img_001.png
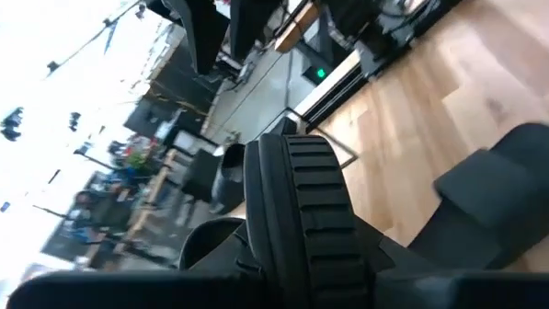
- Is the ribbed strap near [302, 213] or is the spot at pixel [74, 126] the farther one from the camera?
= spot at pixel [74, 126]
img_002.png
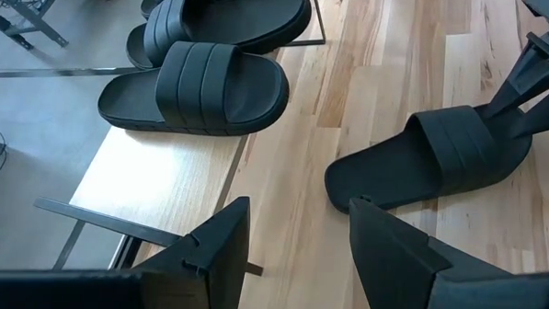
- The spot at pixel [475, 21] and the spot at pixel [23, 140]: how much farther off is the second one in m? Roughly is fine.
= 1.9
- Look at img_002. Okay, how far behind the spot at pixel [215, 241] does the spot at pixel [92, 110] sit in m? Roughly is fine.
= 2.2
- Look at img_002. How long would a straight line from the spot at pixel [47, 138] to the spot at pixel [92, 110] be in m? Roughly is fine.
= 0.4
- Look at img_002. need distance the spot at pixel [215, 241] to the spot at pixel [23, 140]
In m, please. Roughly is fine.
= 3.1
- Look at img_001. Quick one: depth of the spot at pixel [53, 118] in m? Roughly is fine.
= 4.0
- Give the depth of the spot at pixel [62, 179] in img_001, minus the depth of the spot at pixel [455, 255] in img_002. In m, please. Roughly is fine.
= 3.8
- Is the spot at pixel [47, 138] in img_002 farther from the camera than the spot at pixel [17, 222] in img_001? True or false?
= false
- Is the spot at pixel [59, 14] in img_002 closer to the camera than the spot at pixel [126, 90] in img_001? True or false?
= true
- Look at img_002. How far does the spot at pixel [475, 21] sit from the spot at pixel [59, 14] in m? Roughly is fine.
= 4.2
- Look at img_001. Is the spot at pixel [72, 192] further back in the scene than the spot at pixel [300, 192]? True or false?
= true
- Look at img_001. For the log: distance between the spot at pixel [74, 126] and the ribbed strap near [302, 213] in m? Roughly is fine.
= 4.9
